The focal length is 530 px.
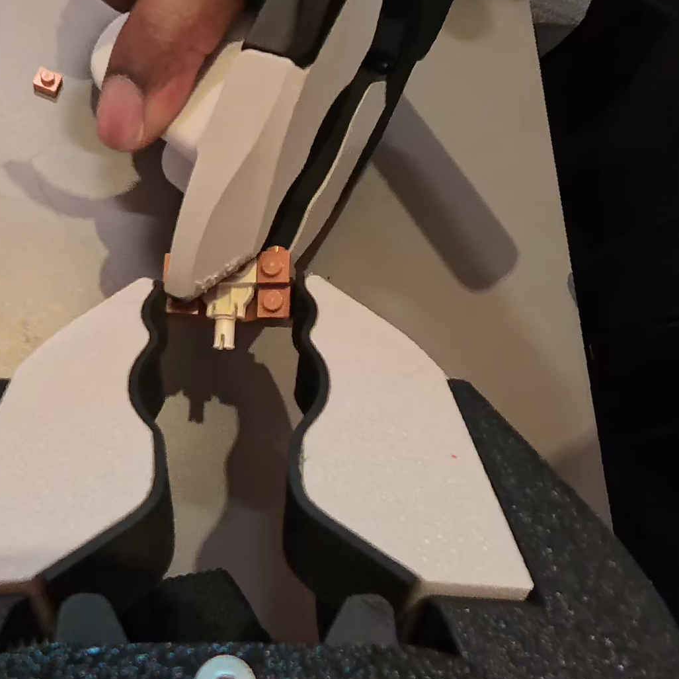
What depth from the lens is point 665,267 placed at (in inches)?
9.15

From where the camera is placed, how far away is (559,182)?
297mm

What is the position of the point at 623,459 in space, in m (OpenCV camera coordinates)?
(0.109, 0.048, 0.244)

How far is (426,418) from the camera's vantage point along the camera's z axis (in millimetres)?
89

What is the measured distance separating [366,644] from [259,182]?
8.8cm

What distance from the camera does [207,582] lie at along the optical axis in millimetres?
159

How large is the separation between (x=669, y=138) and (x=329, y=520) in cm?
23.7

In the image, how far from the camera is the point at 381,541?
0.069 meters

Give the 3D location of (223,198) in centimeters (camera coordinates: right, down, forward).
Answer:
(-2.6, -3.0, 11.1)

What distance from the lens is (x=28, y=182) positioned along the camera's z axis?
0.536 feet

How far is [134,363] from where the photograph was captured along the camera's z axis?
9.0 cm

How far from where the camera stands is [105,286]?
16.7 centimetres

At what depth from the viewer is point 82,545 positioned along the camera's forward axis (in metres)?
0.061

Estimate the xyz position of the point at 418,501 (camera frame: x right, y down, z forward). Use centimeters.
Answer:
(0.9, 2.2, 7.5)
